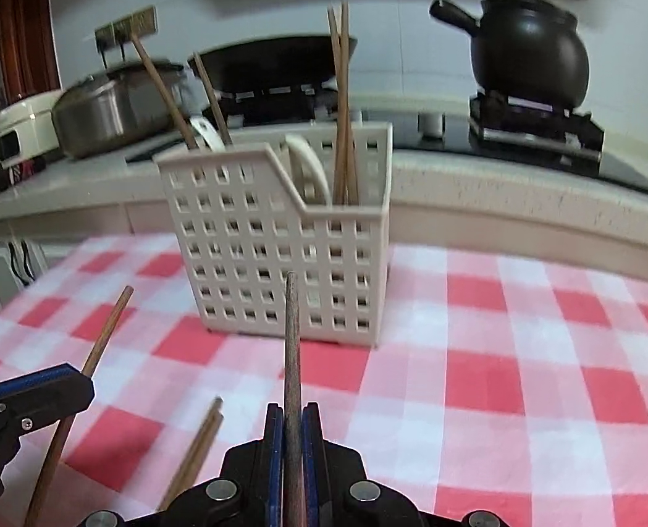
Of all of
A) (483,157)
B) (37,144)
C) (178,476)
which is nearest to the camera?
(178,476)

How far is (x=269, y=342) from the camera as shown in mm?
284

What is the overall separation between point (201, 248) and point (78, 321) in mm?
188

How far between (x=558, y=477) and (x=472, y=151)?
36.7cm

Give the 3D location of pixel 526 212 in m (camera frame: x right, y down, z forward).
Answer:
(0.205, -0.058, 0.347)

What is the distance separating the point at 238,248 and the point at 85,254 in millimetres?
364

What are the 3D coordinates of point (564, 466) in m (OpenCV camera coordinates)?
(0.146, 0.111, 0.168)

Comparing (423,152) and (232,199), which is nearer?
(232,199)

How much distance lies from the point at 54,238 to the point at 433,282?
662 mm

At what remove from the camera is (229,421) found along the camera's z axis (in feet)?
0.712

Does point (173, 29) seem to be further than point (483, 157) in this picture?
Yes

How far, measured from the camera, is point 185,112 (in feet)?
3.171

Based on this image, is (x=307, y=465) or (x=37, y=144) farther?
(x=37, y=144)

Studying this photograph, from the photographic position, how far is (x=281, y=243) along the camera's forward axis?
0.243m

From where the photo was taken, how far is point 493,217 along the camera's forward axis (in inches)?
14.58

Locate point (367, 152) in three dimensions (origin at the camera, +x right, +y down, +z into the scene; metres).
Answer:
(0.033, -0.083, 0.275)

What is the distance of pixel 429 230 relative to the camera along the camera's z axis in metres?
0.404

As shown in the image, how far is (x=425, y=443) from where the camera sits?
0.644ft

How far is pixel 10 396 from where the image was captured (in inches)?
4.20

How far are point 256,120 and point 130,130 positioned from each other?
344 mm

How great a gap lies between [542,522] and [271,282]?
8.93 inches

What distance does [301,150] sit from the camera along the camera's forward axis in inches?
10.30

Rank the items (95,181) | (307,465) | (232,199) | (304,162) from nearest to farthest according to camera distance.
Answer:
(307,465) < (232,199) < (304,162) < (95,181)
